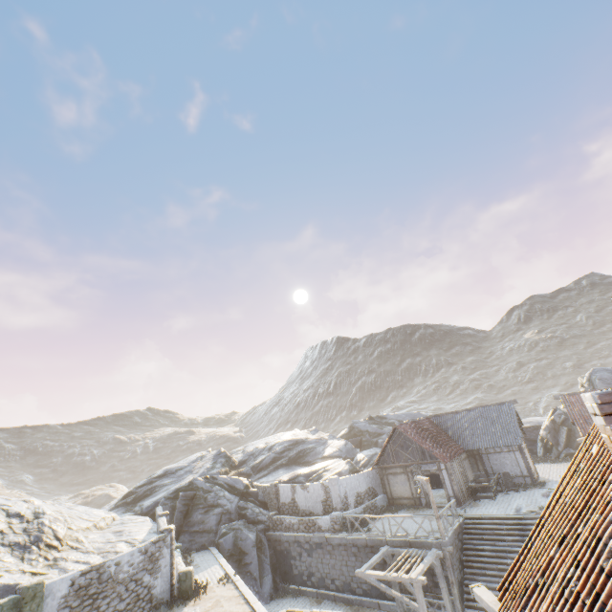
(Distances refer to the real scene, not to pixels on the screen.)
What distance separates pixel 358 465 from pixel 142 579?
83.6ft

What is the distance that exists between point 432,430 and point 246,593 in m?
18.9

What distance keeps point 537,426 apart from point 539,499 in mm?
18080

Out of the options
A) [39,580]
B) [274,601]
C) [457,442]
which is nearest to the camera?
[39,580]

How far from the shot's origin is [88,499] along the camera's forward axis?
7238 cm

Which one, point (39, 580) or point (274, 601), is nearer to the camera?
point (39, 580)

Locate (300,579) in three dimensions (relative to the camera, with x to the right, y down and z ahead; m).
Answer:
(-0.36, 18.87, 21.08)

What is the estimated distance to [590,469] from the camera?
5.15 metres

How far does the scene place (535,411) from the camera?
191ft

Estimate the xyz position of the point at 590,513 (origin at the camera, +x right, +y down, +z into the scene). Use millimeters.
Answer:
(4122, 3000, 4434)

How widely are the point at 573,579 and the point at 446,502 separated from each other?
2341cm

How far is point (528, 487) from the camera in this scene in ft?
75.0

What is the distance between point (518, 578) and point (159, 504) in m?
29.8

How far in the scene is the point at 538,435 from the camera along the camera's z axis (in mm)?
32875

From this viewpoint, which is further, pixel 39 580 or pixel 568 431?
pixel 568 431

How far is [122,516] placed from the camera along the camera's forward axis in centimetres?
2630

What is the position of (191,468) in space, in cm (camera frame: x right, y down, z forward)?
(-1218, 1728, 3262)

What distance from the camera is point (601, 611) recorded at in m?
3.17

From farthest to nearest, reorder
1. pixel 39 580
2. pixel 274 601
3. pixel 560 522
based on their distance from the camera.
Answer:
pixel 274 601, pixel 39 580, pixel 560 522

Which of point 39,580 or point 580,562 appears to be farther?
point 39,580

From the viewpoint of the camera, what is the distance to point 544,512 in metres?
6.09

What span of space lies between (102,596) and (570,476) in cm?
1789

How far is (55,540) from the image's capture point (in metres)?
17.8
